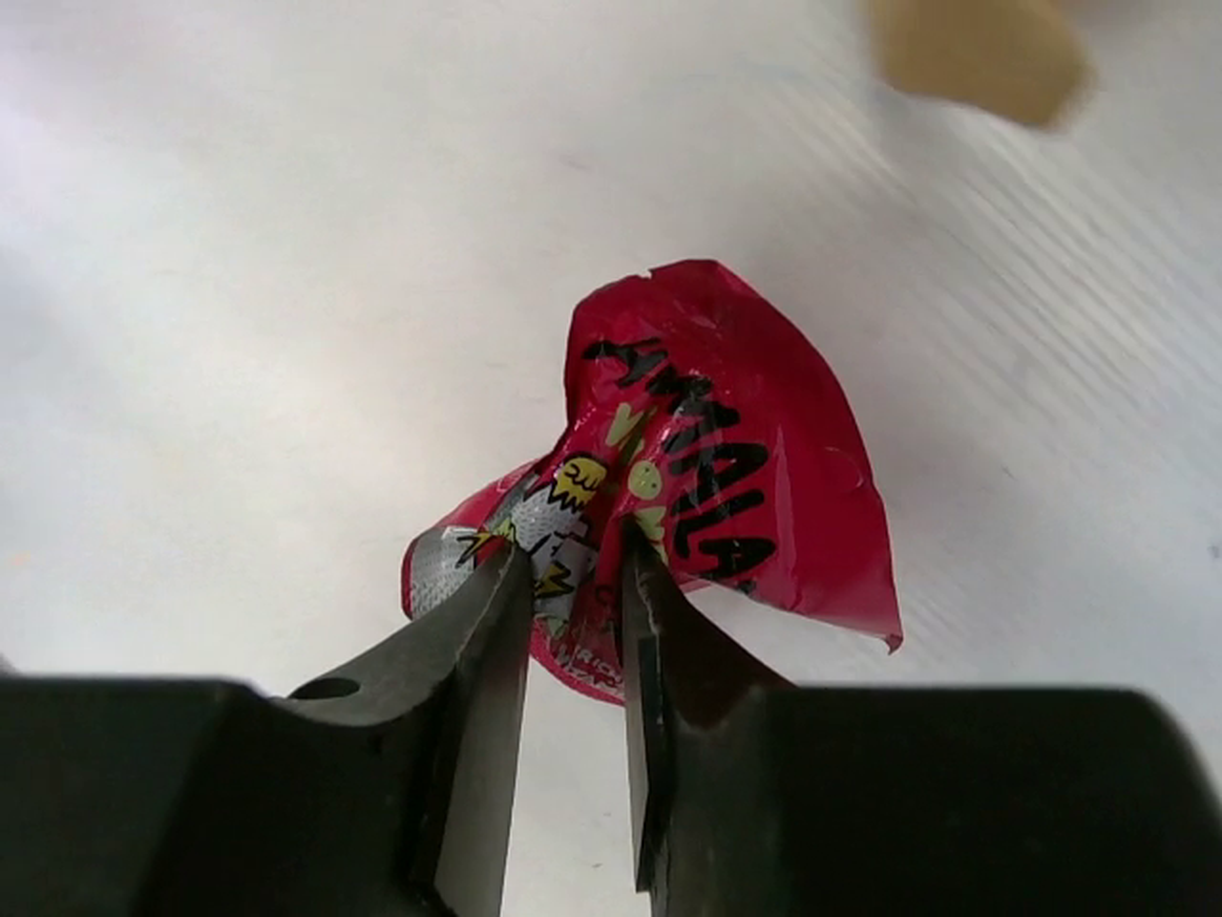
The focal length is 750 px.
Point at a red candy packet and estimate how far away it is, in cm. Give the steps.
Pixel: (711, 430)
Opposite edges: (438, 524), (859, 440)
Apparent size = √((859 − 438)² + (524 − 440)²) = 429 px
Physical size ≈ 7.5 cm
Distance = focal length × physical size / apparent size = 750 × 7.5 / 429 = 13.1 cm
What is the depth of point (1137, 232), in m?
0.137
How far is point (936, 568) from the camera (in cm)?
16.7
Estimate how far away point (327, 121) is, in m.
0.183
